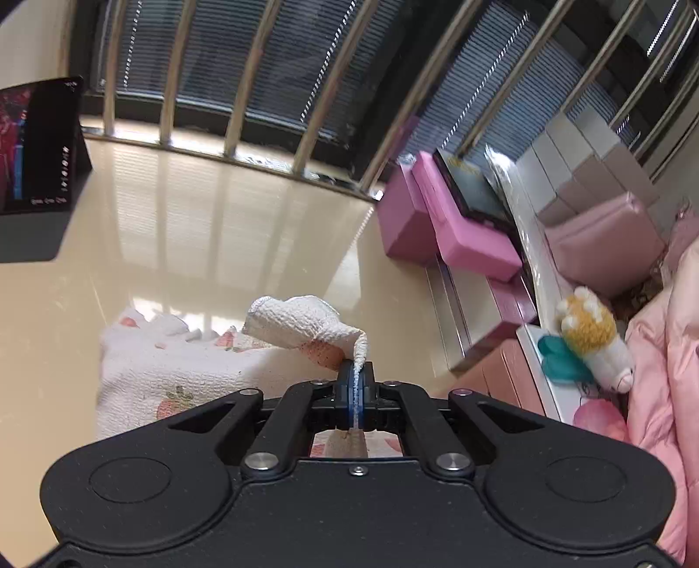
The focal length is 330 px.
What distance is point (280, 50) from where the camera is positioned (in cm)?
42.6

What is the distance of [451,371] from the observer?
16.22 inches

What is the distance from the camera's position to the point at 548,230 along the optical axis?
0.41 m

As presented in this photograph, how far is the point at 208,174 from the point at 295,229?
180mm

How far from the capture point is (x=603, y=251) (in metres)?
0.34

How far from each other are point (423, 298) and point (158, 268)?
1.202ft

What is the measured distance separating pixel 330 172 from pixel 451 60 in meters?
0.31

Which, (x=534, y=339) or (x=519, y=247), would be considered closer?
(x=534, y=339)

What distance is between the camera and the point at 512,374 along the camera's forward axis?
0.27m

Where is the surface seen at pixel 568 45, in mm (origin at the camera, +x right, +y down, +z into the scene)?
(380, -439, 372)

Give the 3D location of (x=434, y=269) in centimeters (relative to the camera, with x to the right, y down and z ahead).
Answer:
(12.0, -2.8, 51.2)

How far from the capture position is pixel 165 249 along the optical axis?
34.9 centimetres

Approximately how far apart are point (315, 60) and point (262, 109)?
0.430 ft

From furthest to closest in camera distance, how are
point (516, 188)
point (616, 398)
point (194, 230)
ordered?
point (516, 188) > point (194, 230) > point (616, 398)

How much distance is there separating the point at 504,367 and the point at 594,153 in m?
0.34

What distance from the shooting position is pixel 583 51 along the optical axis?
372mm

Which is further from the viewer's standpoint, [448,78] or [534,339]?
[448,78]

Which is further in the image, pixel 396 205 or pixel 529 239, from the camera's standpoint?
pixel 396 205

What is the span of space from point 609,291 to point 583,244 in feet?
0.38

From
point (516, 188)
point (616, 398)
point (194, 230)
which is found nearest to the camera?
point (616, 398)

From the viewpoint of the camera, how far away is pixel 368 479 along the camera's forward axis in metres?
0.06

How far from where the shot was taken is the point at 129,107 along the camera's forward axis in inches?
17.12

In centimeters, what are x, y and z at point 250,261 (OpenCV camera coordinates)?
(-13.6, -3.2, 39.5)
